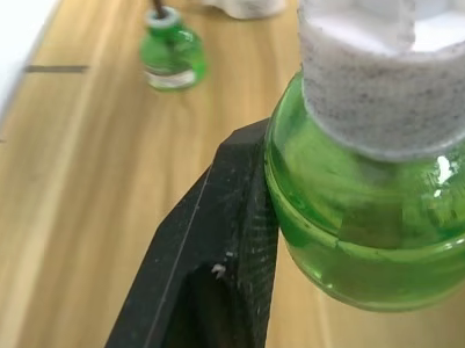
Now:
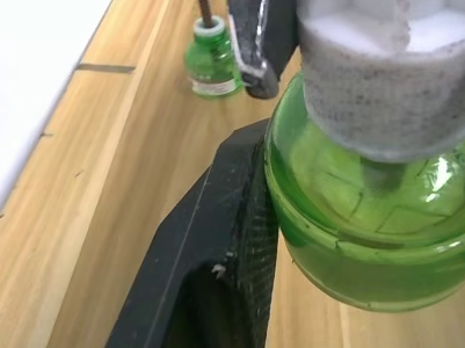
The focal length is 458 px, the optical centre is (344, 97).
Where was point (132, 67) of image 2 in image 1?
[86, 66]
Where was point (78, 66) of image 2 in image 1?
[27, 69]
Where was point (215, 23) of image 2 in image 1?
[166, 14]
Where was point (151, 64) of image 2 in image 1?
[105, 61]
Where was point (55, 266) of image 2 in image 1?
[18, 271]
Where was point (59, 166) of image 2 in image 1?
[15, 171]
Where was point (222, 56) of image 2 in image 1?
[177, 47]
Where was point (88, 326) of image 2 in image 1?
[58, 327]
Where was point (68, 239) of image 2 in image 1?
[30, 243]
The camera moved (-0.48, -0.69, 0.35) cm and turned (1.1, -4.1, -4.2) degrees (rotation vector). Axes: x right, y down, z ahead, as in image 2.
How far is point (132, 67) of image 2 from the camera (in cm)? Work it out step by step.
Match in image 1: (86, 66)
Lens distortion: too large to triangulate
Depth ≈ 35.4 cm
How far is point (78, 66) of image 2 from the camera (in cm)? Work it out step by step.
Match in image 1: (27, 69)
Lens distortion: too large to triangulate
Depth ≈ 35.0 cm
